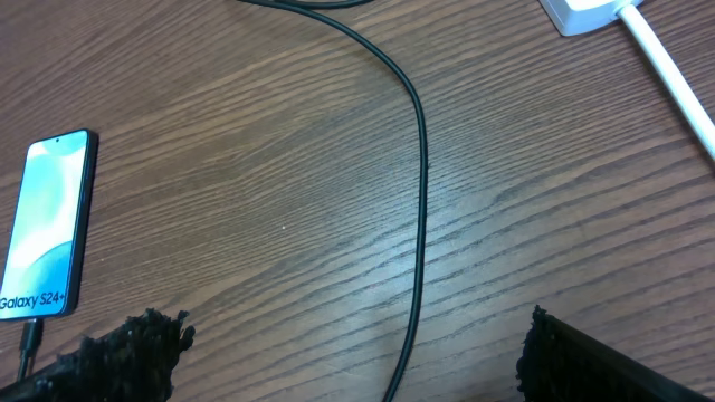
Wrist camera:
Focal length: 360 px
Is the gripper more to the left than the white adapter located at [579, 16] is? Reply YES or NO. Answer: YES.
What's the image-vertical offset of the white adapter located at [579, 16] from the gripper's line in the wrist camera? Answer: 3.2 inches up.
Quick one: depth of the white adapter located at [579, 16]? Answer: 8.3 inches.
